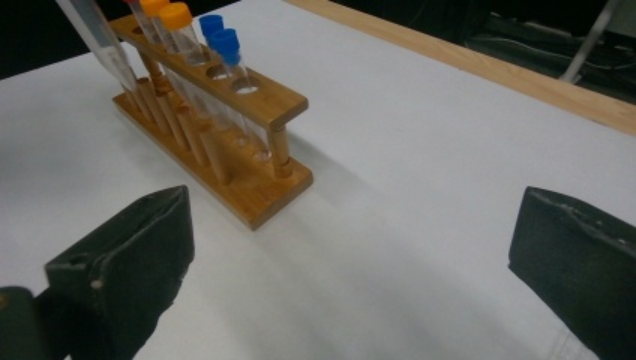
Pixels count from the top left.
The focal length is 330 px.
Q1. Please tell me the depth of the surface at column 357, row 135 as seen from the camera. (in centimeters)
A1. approximately 32.2 cm

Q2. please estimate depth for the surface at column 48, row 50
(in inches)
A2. approximately 20.3 in

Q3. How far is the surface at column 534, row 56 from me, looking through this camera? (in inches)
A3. approximately 62.8 in

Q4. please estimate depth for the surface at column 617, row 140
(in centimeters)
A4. approximately 30.5 cm

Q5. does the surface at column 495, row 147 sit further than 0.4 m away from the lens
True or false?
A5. false

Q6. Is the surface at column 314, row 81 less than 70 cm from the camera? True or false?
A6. true

